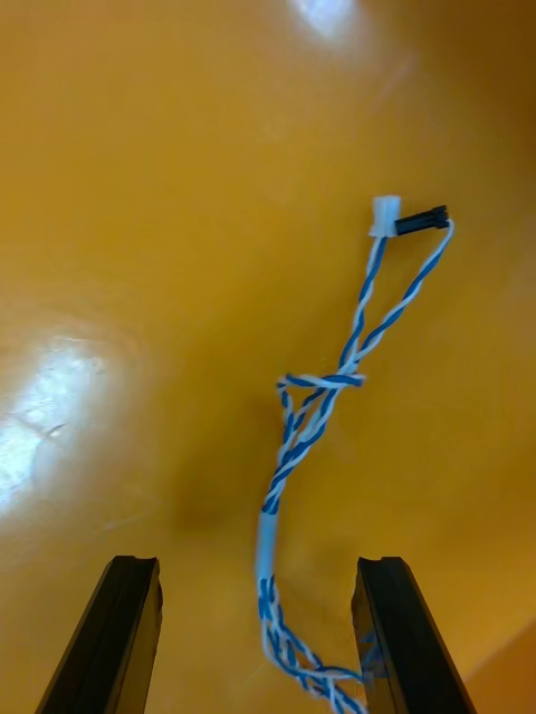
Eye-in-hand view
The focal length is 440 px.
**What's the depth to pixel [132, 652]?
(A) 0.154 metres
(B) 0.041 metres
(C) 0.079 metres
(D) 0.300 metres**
(C)

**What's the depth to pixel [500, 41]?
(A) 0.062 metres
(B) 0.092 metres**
(B)

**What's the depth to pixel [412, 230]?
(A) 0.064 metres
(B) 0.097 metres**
(B)

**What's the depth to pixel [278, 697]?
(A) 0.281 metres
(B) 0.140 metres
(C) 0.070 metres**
(B)

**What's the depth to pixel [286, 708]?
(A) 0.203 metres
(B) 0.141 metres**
(B)

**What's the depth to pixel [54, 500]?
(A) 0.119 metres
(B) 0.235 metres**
(A)

